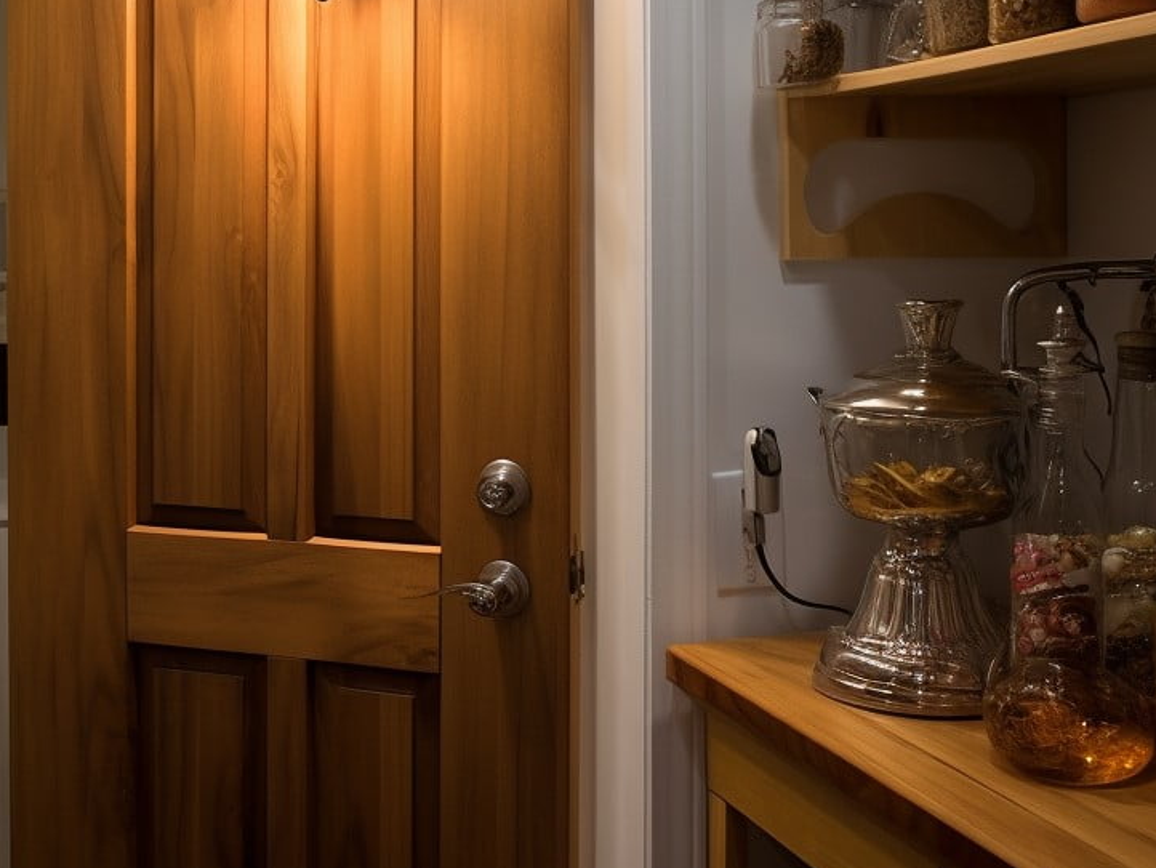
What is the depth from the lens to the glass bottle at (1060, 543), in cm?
110.4
